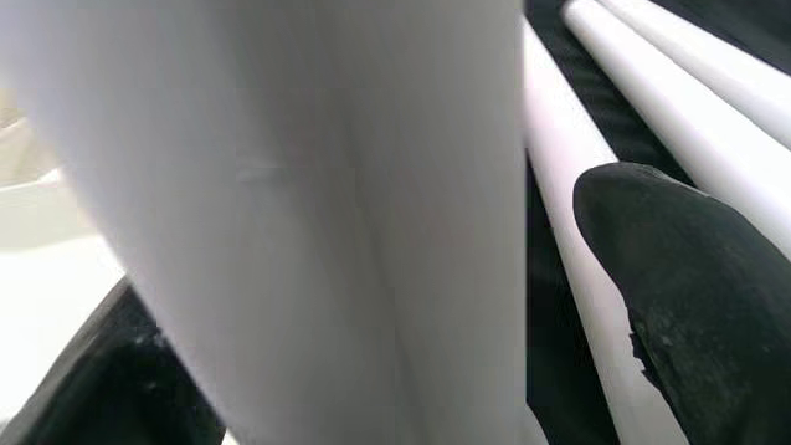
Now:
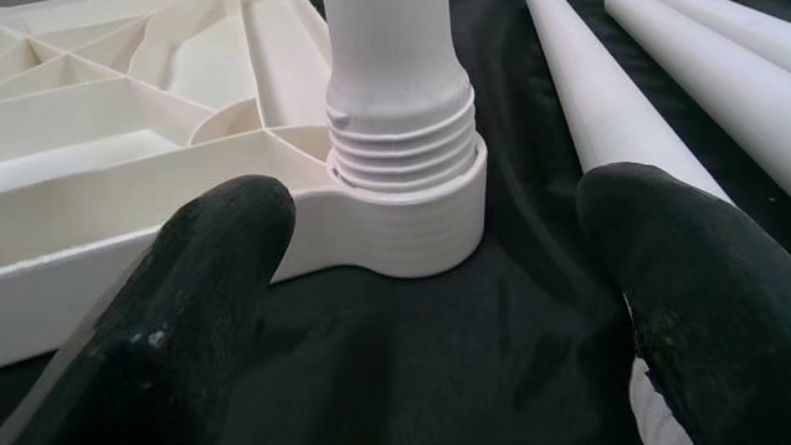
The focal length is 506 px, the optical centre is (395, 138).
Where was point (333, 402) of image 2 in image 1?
out of view
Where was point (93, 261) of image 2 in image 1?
out of view
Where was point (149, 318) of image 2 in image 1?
on the gripper
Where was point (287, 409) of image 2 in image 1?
out of view
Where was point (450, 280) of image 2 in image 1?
out of view
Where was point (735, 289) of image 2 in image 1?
on the gripper
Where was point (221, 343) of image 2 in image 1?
on the gripper
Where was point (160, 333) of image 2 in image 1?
on the gripper
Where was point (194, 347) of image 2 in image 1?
on the gripper
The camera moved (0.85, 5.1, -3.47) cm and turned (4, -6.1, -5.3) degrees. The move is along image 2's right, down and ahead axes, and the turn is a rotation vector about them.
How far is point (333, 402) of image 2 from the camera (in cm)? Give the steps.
In image 1: out of view, so can't triangulate
Depth ~ 12.3 cm
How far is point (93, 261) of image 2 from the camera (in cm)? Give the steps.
In image 1: out of view, so can't triangulate
Depth ~ 13.7 cm
